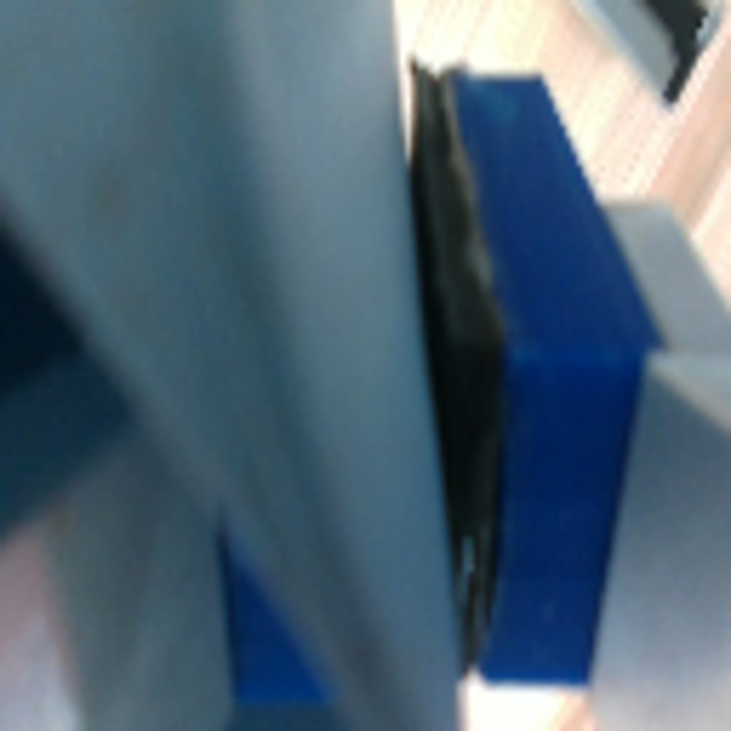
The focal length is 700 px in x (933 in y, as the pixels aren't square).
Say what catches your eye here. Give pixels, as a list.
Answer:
- blue cup (545, 402)

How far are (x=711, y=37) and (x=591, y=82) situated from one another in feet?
0.168

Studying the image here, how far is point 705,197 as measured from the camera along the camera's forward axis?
1.179 feet

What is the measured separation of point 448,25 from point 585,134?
7.9 centimetres

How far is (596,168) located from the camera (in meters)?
0.349

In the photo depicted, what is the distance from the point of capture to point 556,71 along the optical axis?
330 mm

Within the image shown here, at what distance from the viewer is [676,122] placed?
34.5 cm

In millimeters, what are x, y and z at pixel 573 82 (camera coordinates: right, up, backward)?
(97, 99, -333)

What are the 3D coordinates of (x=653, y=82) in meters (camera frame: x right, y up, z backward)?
(0.120, 0.088, -0.297)

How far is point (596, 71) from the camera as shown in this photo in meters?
0.333

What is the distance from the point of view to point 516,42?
0.324 m

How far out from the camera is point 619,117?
34.1 cm

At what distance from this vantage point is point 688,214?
0.362 meters
